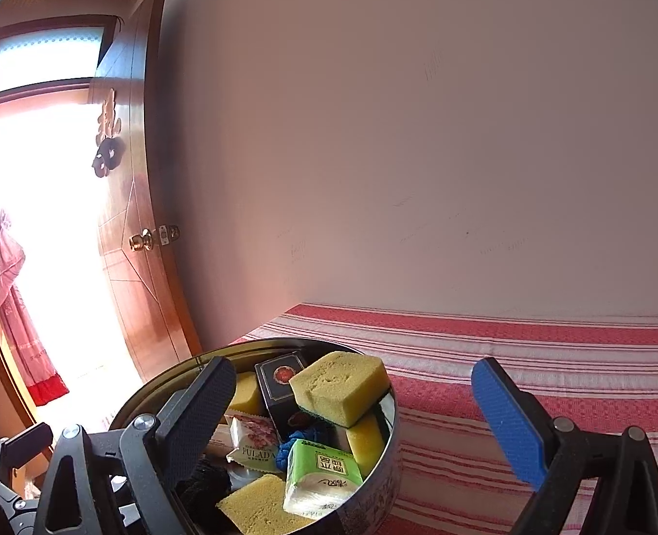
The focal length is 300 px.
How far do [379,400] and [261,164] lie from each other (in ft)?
1.885

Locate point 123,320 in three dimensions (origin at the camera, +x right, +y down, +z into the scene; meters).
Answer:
(-1.119, 0.279, 1.319)

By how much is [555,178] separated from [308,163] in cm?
43.4

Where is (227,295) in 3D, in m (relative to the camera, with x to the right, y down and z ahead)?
(-0.309, 0.084, 0.870)

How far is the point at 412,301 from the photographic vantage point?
19.89 inches

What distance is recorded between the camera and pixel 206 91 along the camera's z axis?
69.2 centimetres

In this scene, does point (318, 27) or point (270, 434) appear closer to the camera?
point (270, 434)

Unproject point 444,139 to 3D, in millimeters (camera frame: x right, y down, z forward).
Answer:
(168, -191, 390)

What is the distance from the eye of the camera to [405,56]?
1.237 ft

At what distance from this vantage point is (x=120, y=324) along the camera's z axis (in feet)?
4.479

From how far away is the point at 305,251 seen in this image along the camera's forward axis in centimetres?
62.2

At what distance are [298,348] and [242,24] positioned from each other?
76.4 cm

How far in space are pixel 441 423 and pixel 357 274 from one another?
359 mm

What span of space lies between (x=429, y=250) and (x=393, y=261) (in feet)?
0.229

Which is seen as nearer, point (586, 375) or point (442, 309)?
point (586, 375)

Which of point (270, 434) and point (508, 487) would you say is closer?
point (508, 487)

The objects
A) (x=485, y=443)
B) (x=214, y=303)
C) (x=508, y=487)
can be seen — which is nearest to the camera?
(x=508, y=487)

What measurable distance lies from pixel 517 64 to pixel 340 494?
1.675 feet

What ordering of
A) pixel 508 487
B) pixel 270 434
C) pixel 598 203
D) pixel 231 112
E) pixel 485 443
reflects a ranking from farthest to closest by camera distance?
pixel 231 112
pixel 598 203
pixel 270 434
pixel 485 443
pixel 508 487

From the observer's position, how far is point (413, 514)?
0.146 metres

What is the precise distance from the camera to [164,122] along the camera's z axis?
0.826 m

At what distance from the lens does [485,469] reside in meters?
0.163

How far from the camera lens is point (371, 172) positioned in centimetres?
47.9
